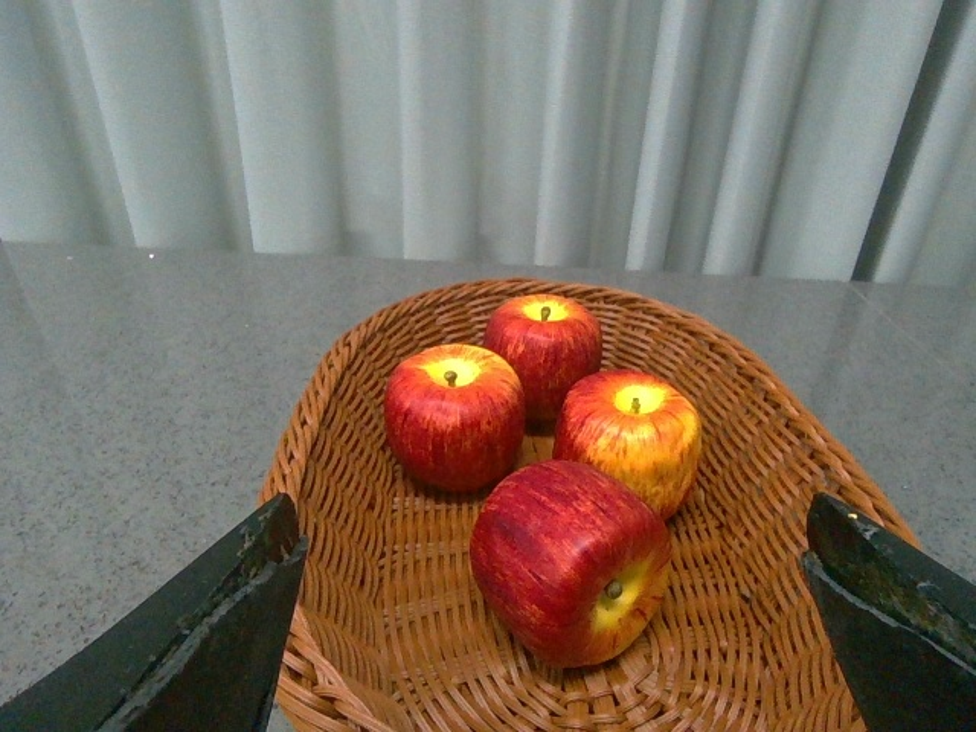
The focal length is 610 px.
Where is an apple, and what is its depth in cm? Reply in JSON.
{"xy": [571, 552], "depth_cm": 19.6}
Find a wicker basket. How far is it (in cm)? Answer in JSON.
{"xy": [398, 647], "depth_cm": 23.3}
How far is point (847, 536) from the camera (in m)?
0.09
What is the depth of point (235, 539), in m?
0.08
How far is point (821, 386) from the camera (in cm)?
44.5
